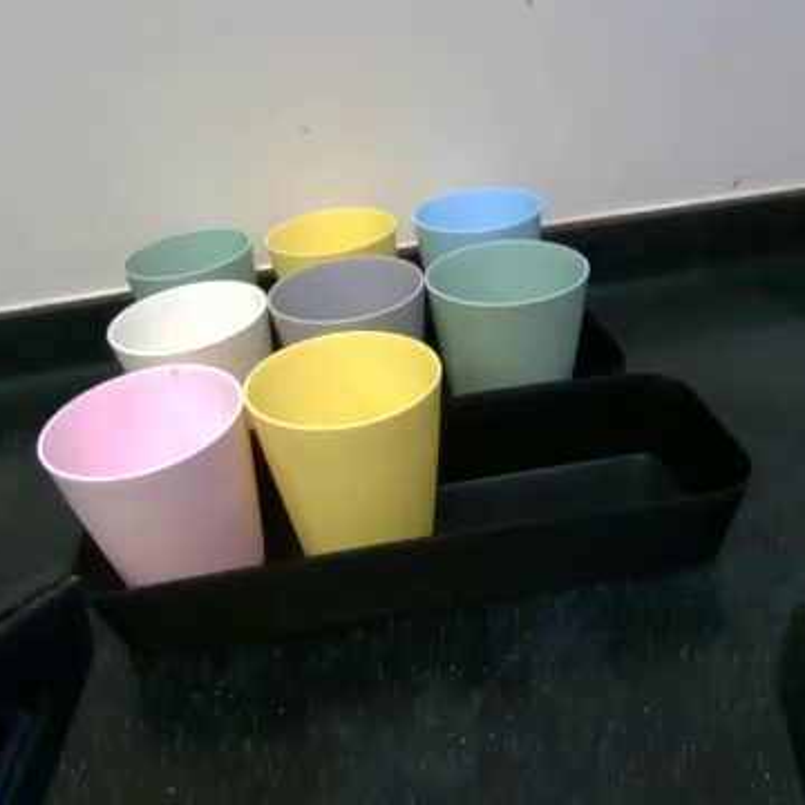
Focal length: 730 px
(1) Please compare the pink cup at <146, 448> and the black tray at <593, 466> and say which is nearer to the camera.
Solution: pink cup
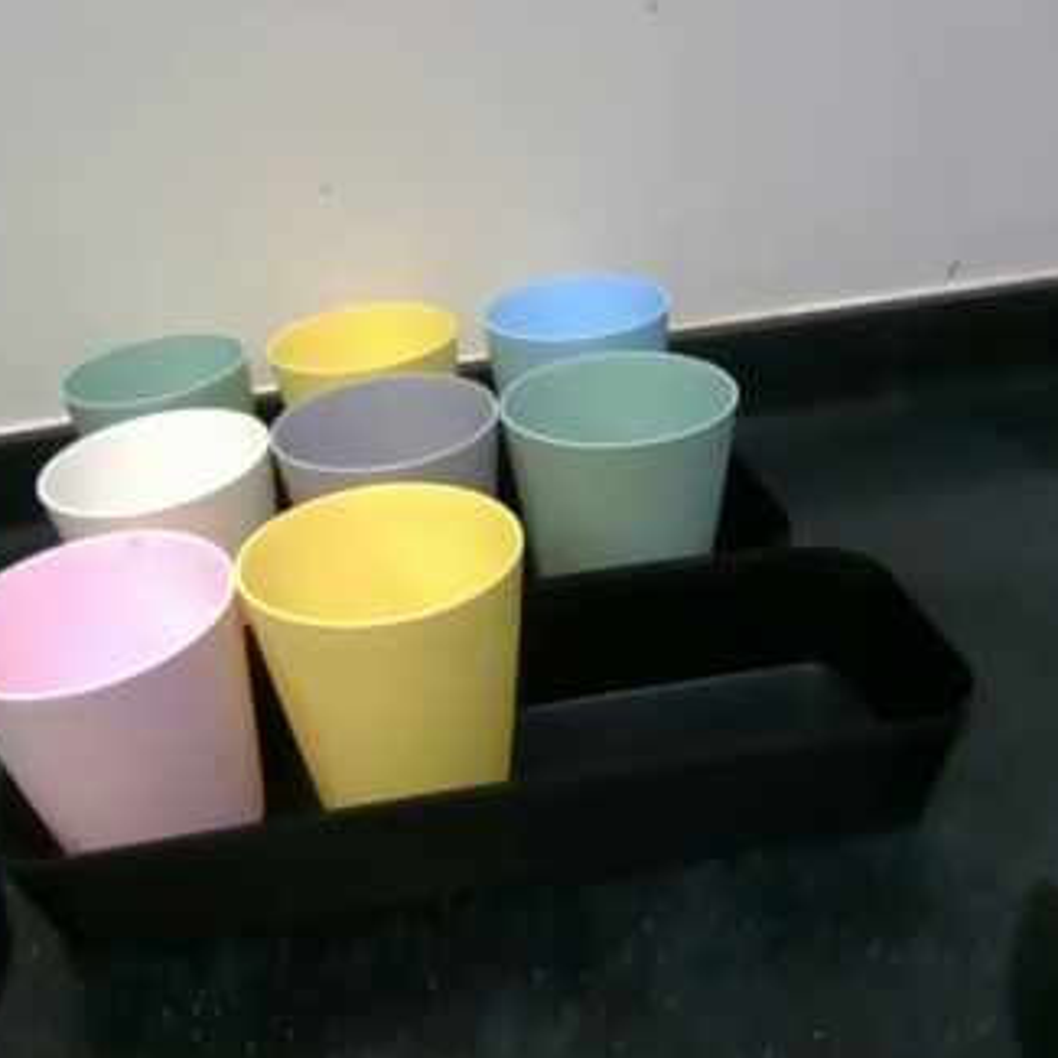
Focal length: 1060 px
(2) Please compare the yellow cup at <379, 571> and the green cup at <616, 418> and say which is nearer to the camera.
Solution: yellow cup
